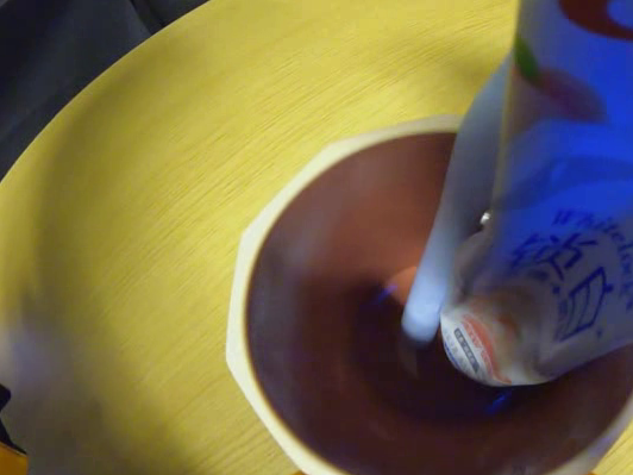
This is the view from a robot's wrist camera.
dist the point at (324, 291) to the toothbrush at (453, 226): 46 mm.
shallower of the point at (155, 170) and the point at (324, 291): The point at (324, 291).
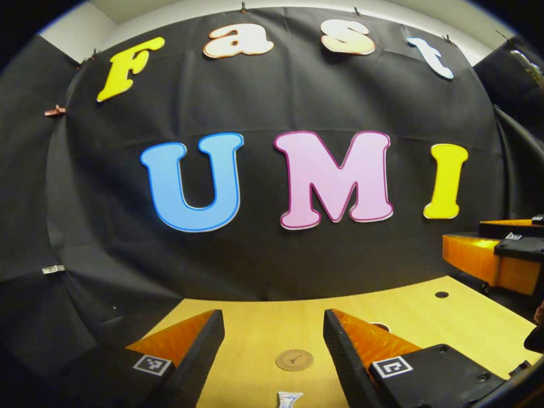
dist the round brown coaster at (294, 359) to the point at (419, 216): 636 mm.
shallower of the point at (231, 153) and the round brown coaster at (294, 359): The round brown coaster at (294, 359).
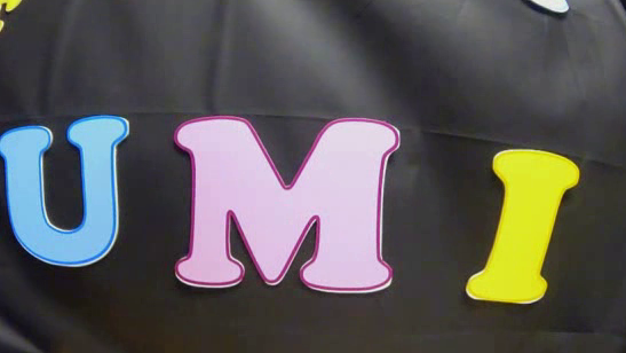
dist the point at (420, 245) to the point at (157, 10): 657 mm.
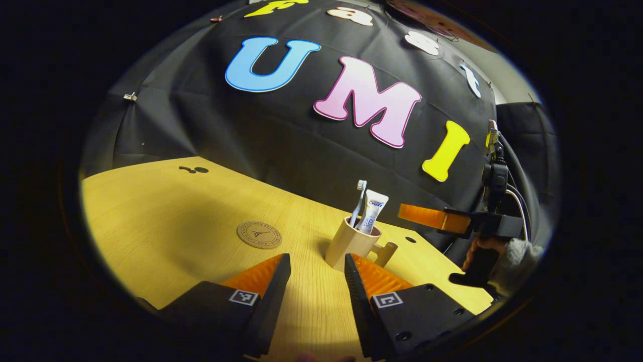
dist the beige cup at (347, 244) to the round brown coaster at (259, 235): 172 mm.
